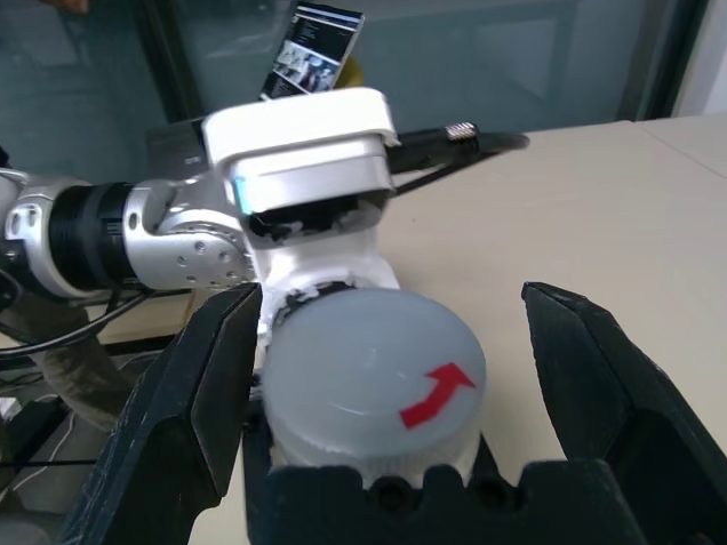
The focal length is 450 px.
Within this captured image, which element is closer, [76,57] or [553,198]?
[553,198]

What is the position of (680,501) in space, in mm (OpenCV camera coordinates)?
(48, 35, 69)

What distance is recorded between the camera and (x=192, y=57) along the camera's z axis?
1.132 meters

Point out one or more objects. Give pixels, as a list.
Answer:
- lit screen (312, 50)
- red arrow (438, 395)
- grey ribbed cap (375, 387)

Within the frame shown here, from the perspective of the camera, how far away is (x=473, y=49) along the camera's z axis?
1172 mm

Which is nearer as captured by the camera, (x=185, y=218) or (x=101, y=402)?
(x=185, y=218)

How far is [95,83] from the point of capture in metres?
1.133

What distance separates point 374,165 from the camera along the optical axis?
12.7 centimetres

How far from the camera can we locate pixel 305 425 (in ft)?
0.295

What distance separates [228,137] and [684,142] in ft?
2.390

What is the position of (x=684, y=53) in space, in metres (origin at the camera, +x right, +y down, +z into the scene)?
(0.857, -0.587, 1.207)

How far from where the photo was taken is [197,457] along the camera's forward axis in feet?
0.260

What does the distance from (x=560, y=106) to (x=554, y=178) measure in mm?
858

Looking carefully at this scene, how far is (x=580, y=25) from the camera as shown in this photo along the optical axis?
1154 millimetres

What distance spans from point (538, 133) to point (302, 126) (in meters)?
0.686

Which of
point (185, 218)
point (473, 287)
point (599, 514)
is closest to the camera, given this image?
point (599, 514)

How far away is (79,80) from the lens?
112.7 cm

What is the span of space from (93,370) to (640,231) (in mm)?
1090
